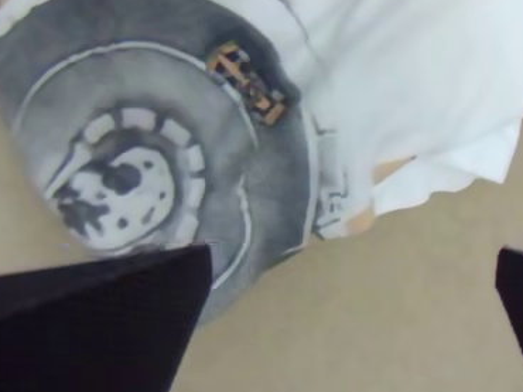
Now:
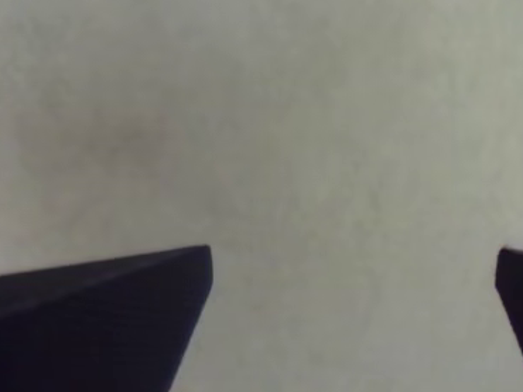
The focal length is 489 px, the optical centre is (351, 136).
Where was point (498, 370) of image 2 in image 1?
out of view
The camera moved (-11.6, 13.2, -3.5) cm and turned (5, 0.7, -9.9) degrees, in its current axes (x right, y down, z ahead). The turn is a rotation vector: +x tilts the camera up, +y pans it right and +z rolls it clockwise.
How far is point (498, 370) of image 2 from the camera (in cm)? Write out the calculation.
In image 1: out of view, so can't triangulate
Depth ≈ 27.6 cm
